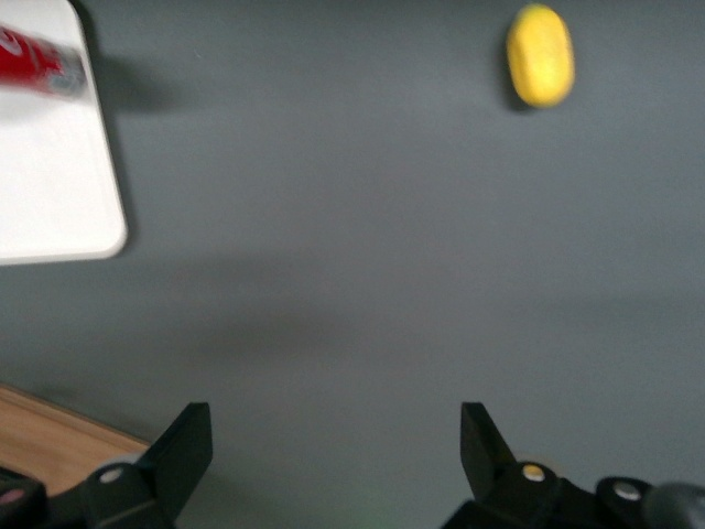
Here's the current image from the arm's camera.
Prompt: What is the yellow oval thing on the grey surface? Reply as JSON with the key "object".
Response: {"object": "a smooth yellow oval item, possibly a lemon"}

Prompt: The tray at column 55, row 187 closer than 30in to the lens?
Response: yes

Prompt: Would the coke bottle at column 39, row 66 be more than 20in from the camera in this shot?
Response: no

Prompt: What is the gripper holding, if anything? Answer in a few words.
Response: Nothing, it's empty

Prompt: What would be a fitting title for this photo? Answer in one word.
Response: Tabletop

Prompt: Where along the depth axis is the spot at column 127, row 396, counting from the camera?
Response: approximately 20.3in

